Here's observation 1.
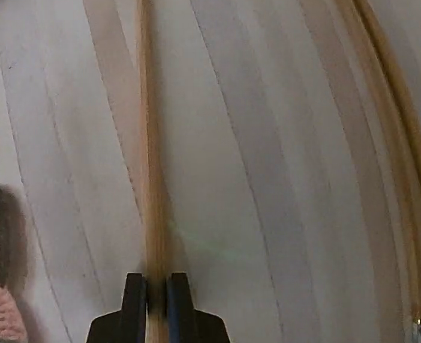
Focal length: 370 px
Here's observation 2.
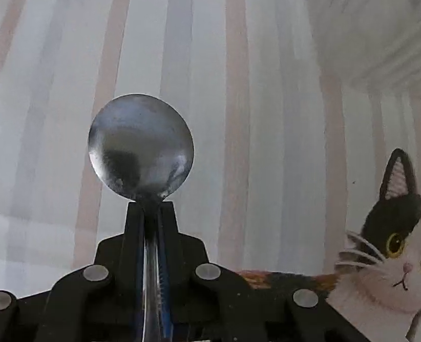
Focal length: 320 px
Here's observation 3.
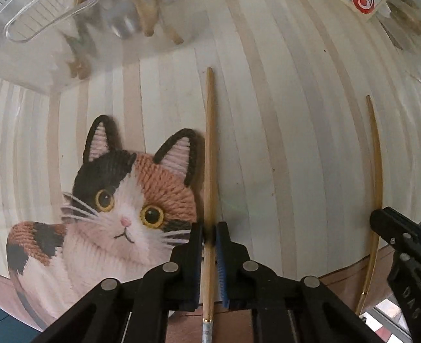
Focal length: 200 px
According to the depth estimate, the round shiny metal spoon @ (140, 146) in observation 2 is 11.6 cm from the camera.
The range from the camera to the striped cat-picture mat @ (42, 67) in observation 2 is 16.6 cm.
